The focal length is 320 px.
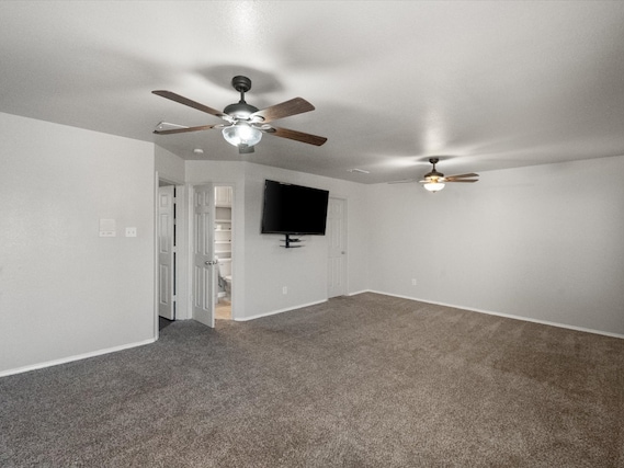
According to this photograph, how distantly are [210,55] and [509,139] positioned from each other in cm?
324

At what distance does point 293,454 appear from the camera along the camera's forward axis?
6.49ft

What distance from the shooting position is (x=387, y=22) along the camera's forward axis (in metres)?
1.57

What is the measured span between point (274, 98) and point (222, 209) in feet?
15.0

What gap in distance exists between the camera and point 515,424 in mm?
2334

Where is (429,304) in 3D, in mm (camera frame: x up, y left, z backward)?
(-1321, -2200, -6002)

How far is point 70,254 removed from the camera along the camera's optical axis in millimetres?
3243

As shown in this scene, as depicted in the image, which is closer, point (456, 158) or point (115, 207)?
point (115, 207)

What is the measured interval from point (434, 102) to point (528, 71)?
0.64 meters

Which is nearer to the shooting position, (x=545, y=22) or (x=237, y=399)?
(x=545, y=22)

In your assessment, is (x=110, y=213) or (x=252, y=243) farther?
(x=252, y=243)

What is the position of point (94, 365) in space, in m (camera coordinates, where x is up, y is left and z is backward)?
(-1.33, 2.20, -3.17)

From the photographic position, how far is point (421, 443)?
6.94ft

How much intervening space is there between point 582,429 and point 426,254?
4.01m

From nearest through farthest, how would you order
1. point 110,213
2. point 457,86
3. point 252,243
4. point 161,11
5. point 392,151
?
point 161,11 < point 457,86 < point 110,213 < point 392,151 < point 252,243

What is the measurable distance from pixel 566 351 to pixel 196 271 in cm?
491

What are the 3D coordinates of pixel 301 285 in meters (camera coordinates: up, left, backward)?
(-0.92, 0.20, -5.65)

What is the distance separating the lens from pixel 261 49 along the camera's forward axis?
180cm

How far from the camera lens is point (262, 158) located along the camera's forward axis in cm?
455

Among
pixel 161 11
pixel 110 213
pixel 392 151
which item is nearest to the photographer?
pixel 161 11

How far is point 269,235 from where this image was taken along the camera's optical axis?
5.16 meters

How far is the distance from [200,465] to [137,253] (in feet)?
8.48

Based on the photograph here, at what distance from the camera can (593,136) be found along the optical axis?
341 cm
